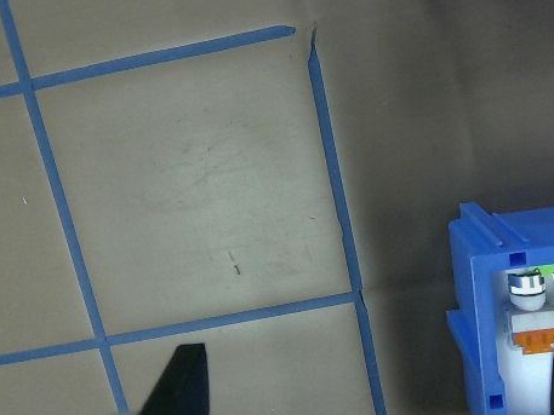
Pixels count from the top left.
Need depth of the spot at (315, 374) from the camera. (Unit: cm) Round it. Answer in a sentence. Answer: In this image, the depth of the spot at (315, 374) is roughly 53 cm.
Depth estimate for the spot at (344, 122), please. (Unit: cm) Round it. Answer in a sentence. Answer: The distance between the lens and the spot at (344, 122) is 47 cm.
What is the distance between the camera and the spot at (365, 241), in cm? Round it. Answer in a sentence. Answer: The camera is separated from the spot at (365, 241) by 49 cm.
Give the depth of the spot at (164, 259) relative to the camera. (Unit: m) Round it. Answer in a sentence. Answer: Relative to the camera, the spot at (164, 259) sits at a depth of 0.51 m.
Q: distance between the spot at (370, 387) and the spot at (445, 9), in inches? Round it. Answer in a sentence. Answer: The actual distance between the spot at (370, 387) and the spot at (445, 9) is close to 13 in.
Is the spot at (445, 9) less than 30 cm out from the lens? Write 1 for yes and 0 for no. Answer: 0
